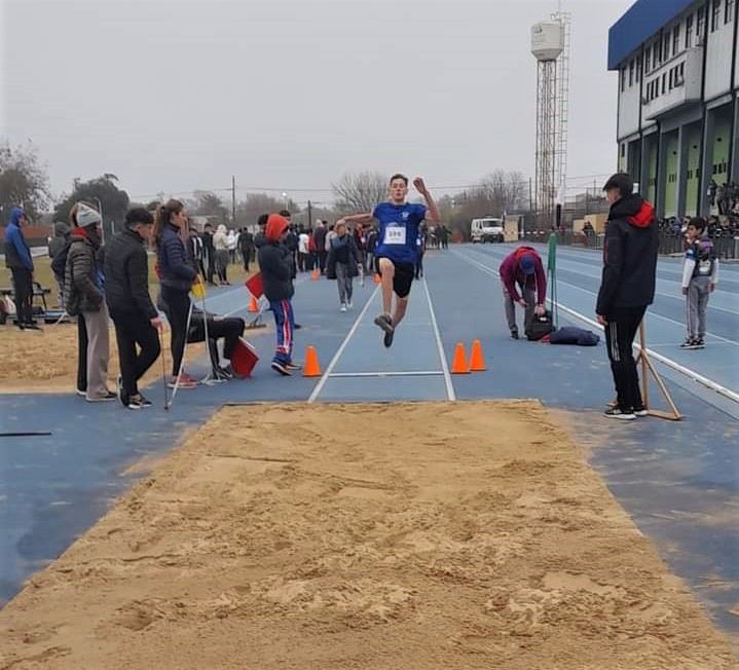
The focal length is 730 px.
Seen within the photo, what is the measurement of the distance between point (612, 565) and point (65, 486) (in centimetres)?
375

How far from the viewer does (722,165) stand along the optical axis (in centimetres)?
4206

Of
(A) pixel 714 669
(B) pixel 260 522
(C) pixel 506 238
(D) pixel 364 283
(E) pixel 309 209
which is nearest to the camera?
(A) pixel 714 669

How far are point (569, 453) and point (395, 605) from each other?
2.74 meters

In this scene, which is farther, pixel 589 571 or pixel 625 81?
pixel 625 81

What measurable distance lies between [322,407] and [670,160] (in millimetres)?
49951

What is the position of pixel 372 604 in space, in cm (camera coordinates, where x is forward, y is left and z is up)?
(342, -1, -126)

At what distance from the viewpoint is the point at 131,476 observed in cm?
548

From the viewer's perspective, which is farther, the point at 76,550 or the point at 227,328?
the point at 227,328

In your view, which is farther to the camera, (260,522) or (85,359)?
(85,359)

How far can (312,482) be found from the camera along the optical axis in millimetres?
5160

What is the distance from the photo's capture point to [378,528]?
169 inches

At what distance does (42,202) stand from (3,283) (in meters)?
32.5

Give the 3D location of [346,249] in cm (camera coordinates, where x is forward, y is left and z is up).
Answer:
(1512, 47, 177)

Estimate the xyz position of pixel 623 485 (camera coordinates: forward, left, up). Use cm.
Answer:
(500, -174, -103)

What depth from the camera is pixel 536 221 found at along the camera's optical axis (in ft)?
249

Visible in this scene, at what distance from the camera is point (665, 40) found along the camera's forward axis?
161ft

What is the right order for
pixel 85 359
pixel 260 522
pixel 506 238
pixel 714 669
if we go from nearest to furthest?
pixel 714 669, pixel 260 522, pixel 85 359, pixel 506 238

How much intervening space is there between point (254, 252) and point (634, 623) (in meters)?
32.8

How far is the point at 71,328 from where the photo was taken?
13766 mm

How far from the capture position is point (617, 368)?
265 inches

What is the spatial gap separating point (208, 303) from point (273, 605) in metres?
15.4

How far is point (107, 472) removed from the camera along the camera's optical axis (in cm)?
557
